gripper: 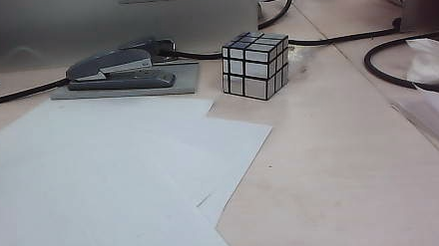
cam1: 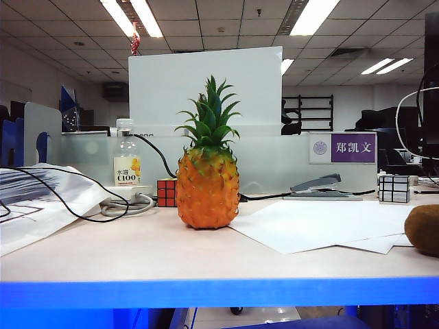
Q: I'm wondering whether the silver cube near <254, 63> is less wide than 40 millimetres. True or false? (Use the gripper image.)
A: false
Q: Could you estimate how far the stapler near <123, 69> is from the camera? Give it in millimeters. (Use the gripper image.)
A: 563 millimetres
